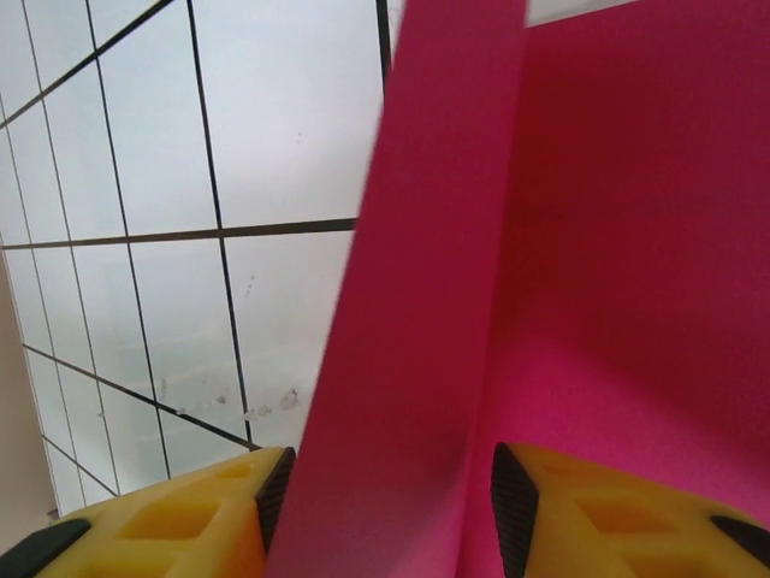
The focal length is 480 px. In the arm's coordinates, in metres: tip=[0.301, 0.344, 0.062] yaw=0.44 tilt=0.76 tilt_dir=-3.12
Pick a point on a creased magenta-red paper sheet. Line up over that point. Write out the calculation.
Creased magenta-red paper sheet: at (616, 349)
Going straight down, the gripper lands at: (510, 395)
Error right in the picture ≈ 0.026 m
Error up in the picture ≈ 0.017 m
Picture right, in the arm's axes = (cos(yaw), sin(yaw)) = (cos(0.44), sin(0.44)) = (0.905, 0.426)
Picture up, in the arm's axes = (-sin(yaw), cos(yaw)) = (-0.426, 0.905)
Move = error right * picture right + error up * picture up = 0.026 * (0.905, 0.426) + 0.017 * (-0.426, 0.905) = (0.016, 0.026) m
Target = tip + move = (0.301, 0.344) + (0.016, 0.026) = (0.317, 0.370) m
Distance to move = sqrt(0.016^2 + 0.026^2) = 0.031 m
Lined up to begin with (within 0.02 m)? 0.031 >= 0.02, so no
